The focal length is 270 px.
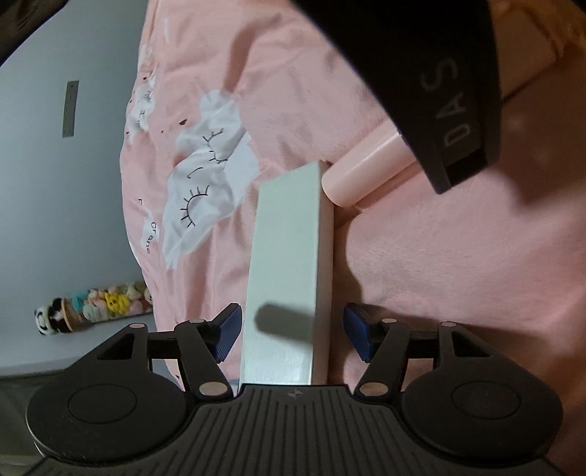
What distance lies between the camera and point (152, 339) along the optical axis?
0.085 metres

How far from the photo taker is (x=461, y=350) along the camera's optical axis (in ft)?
0.248

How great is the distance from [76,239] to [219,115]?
2057 mm

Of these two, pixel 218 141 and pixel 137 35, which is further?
pixel 137 35

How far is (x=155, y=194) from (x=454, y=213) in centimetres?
57.4

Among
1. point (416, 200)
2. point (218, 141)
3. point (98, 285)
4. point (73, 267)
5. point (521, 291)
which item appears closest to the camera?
point (521, 291)

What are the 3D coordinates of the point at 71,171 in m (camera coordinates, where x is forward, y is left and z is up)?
(1.426, 1.611, 0.528)

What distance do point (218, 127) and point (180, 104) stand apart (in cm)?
9.3

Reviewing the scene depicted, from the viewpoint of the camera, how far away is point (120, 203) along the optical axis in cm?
174.0

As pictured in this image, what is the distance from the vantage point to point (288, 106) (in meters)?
0.172

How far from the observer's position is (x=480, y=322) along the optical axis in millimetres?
87

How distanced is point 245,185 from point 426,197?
0.176 metres

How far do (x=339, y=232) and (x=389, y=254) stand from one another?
1.32 inches

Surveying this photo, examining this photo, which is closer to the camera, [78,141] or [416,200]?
[416,200]

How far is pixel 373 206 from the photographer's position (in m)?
0.136

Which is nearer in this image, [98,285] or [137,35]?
[137,35]

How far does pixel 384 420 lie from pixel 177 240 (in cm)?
31.5

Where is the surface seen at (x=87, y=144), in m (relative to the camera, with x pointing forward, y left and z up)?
(1.443, 1.486, 0.717)

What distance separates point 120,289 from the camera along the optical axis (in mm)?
1820

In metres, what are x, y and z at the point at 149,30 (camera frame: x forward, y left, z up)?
(0.784, 0.633, 0.931)

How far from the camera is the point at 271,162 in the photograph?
19.9 cm

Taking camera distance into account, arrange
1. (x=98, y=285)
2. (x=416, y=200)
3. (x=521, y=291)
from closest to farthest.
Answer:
1. (x=521, y=291)
2. (x=416, y=200)
3. (x=98, y=285)

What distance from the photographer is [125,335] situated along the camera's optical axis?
8.0 centimetres
